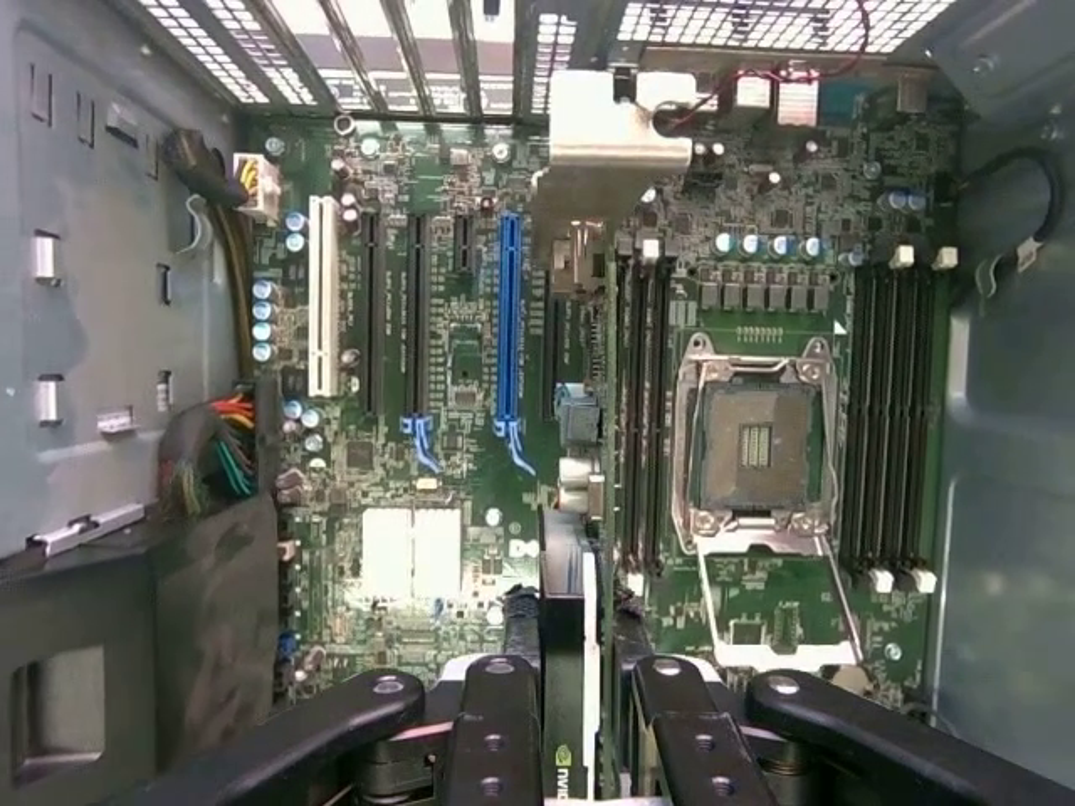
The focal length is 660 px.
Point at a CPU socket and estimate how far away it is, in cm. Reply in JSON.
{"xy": [756, 418], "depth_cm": 30.6}
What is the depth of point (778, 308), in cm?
30.3
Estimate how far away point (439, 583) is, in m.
0.302
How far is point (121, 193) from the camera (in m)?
0.210
